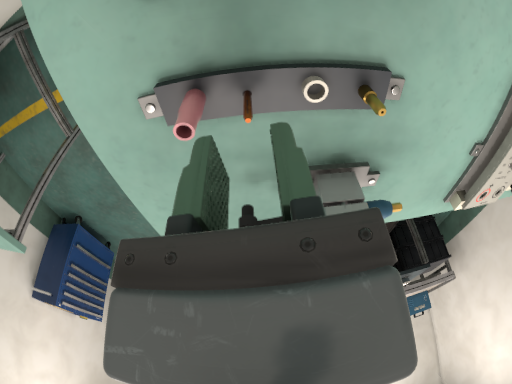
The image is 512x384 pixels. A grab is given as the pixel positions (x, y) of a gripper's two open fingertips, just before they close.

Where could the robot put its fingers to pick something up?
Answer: [[290, 51], [290, 118]]

